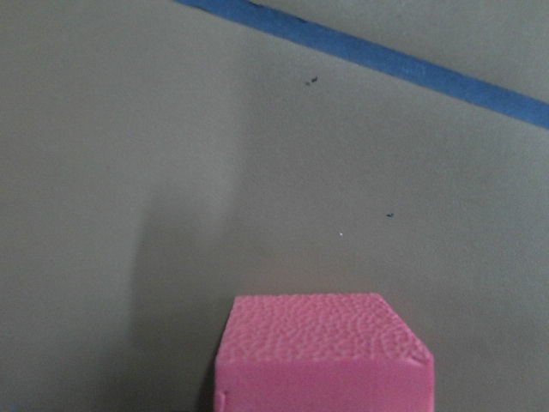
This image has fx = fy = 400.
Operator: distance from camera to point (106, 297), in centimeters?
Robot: 16.8 centimeters.
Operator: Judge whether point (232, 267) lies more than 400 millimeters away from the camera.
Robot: No.
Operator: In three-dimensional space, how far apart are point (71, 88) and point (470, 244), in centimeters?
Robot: 17.9 centimeters.
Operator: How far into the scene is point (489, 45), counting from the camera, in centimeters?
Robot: 16.4 centimeters.
